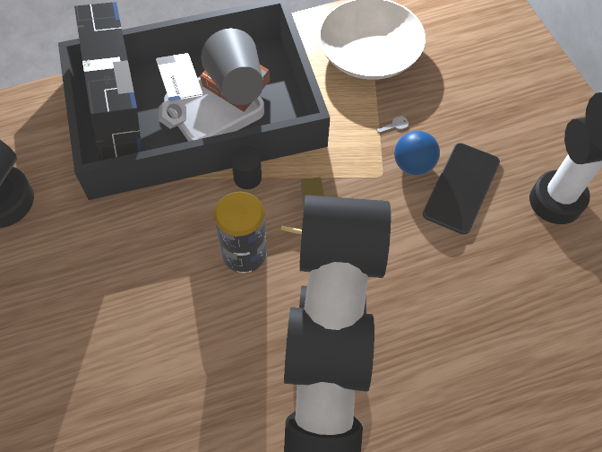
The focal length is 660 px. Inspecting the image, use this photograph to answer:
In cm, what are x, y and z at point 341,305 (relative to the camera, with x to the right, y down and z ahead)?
(3.5, 6.9, 57.5)

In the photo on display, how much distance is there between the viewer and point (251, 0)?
2308 millimetres

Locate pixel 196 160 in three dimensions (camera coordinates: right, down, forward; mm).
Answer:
(-157, -97, 984)

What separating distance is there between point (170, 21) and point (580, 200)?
2.262 ft

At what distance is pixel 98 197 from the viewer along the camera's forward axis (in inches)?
39.22

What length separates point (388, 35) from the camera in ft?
3.789

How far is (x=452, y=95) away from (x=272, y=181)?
338 mm

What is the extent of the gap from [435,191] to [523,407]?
32.7 cm

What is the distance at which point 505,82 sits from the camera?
43.95 inches

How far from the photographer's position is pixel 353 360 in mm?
568

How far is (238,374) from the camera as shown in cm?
87.1

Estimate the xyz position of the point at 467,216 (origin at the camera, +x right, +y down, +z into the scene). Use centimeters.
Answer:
(24.3, -1.4, 98.3)

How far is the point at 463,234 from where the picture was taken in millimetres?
976

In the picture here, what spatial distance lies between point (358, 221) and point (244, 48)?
0.487 m

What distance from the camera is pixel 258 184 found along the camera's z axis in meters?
1.010

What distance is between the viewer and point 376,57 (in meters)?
1.133
